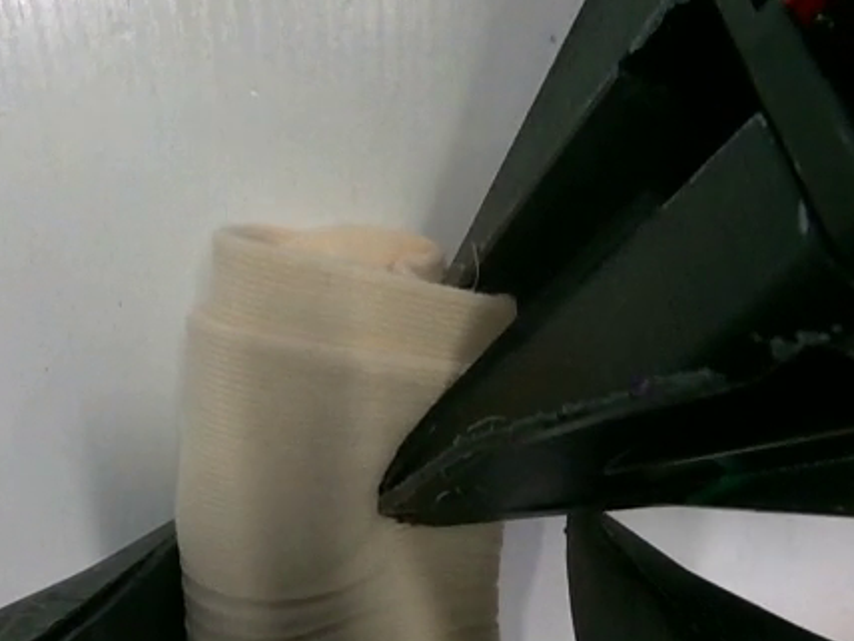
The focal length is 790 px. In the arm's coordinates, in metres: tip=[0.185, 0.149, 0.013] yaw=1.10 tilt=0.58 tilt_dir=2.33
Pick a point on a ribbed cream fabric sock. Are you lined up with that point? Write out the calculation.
Ribbed cream fabric sock: pixel (344, 628)
Going straight down, the gripper lands at: (391, 520)
Offset right in the image ~ -0.013 m
Offset up in the image ~ -0.002 m
Image right, in the arm's axes = (cos(yaw), sin(yaw)) = (cos(1.10), sin(1.10)) = (0.454, 0.891)
Image up, in the arm's axes = (-sin(yaw), cos(yaw)) = (-0.891, 0.454)
Move = offset right * image right + offset up * image up = -0.013 * (0.454, 0.891) + (-0.002) * (-0.891, 0.454) = (-0.004, -0.012) m
Goal = tip + move = (0.185, 0.149) + (-0.004, -0.012) = (0.181, 0.137) m
Length of the move = sqrt((-0.004)**2 + (-0.012)**2) = 0.013 m
Lined up (within 0.02 m)? 0.013 < 0.02, so yes
